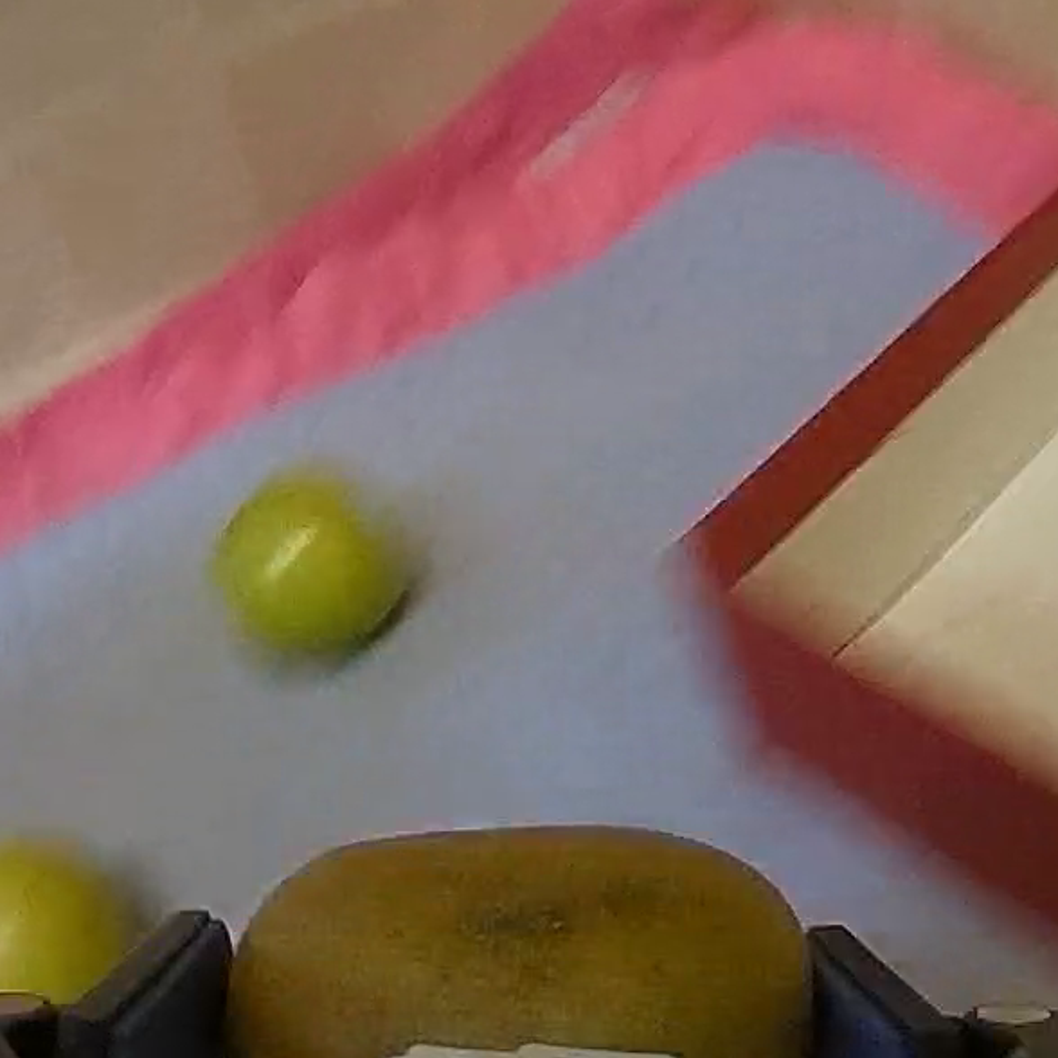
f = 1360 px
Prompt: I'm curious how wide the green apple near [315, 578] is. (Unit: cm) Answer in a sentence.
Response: The real width of the green apple near [315, 578] is roughly 4.5 centimetres.

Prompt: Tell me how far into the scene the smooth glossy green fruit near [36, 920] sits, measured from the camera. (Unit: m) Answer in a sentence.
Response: In this image, the depth of the smooth glossy green fruit near [36, 920] is roughly 0.275 metres.

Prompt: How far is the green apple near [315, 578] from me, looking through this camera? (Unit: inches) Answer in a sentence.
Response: The distance from the camera to the green apple near [315, 578] is 13.5 inches.

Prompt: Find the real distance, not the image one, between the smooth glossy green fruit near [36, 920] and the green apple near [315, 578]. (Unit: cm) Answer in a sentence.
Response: As the crow flies, the smooth glossy green fruit near [36, 920] to the green apple near [315, 578] is 11.4 centimetres.

